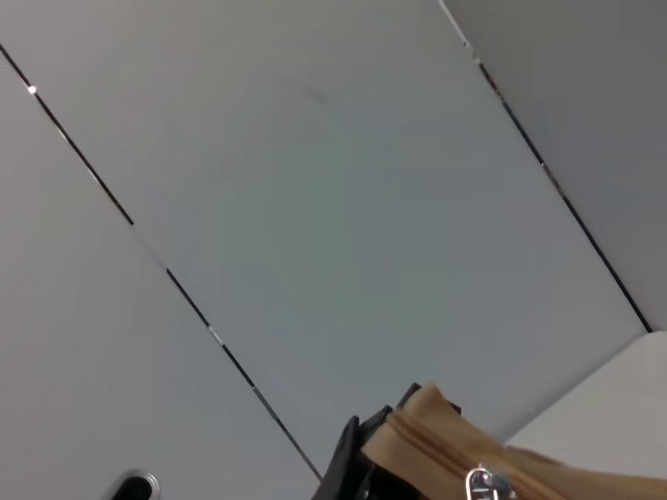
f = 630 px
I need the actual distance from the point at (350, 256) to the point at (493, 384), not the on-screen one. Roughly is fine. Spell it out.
Twenty-two centimetres
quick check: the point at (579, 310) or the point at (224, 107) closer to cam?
The point at (224, 107)
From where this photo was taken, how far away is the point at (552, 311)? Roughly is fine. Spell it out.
Seventy-one centimetres
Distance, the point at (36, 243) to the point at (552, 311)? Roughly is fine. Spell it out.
Fifty-four centimetres
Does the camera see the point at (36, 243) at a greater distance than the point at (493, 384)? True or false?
False
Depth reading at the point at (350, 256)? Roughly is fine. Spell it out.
Sixty-six centimetres
